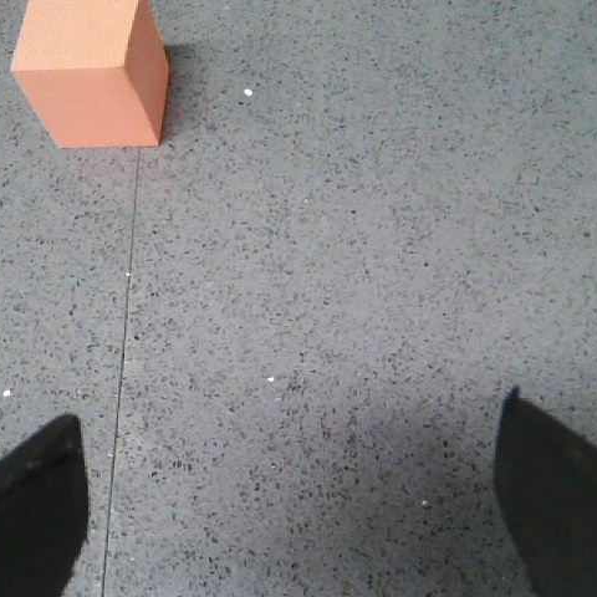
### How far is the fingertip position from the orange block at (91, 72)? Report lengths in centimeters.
25.2 cm

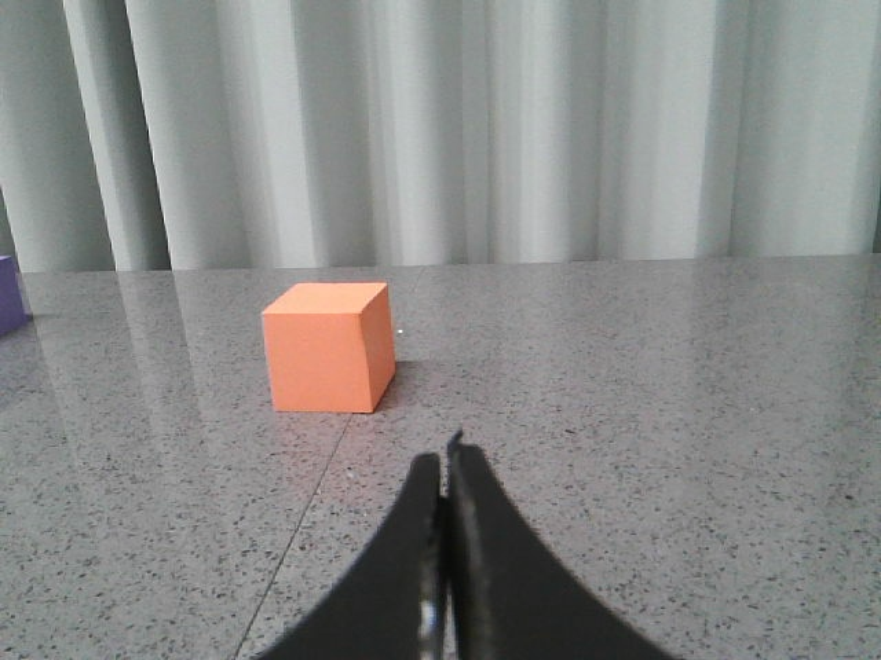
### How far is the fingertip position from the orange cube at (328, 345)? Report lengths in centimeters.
27.5 cm

